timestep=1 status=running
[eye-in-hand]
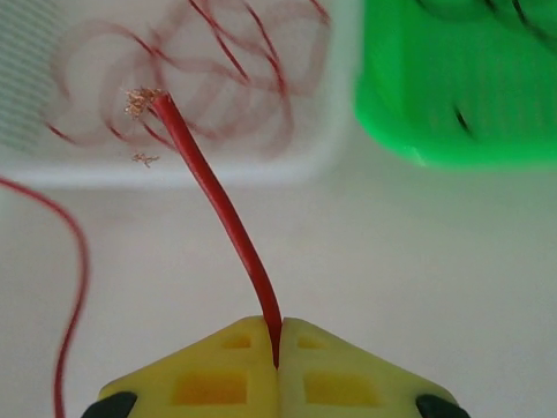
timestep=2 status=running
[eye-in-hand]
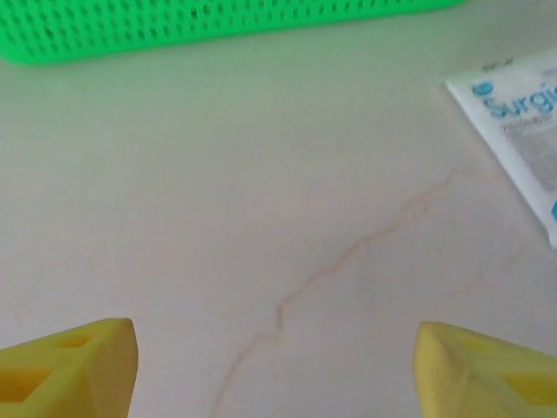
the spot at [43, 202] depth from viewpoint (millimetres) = 223
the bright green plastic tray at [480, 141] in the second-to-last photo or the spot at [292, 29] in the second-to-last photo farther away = spot at [292, 29] in the second-to-last photo
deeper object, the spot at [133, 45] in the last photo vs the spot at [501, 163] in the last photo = spot at [133, 45] in the last photo
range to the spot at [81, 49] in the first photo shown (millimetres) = 458
